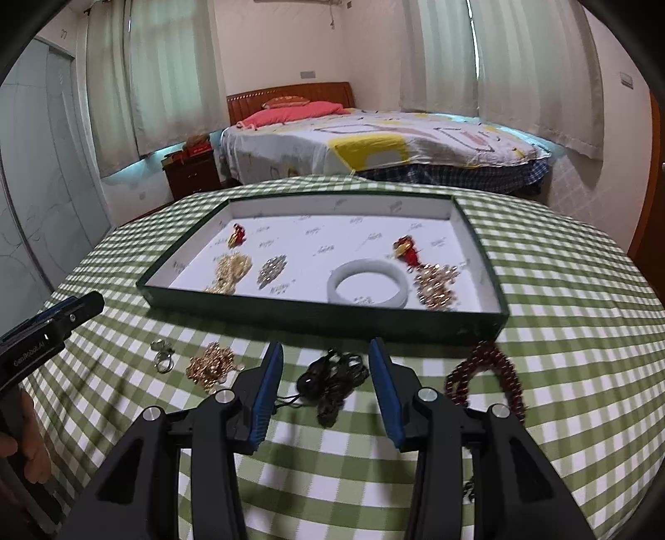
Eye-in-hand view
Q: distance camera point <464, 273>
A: About 8.8 inches
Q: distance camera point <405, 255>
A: About 9.6 inches
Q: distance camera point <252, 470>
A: About 4.5 inches
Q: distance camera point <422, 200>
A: About 11.9 inches
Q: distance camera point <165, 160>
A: About 64.3 inches
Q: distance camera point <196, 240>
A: About 12.0 inches
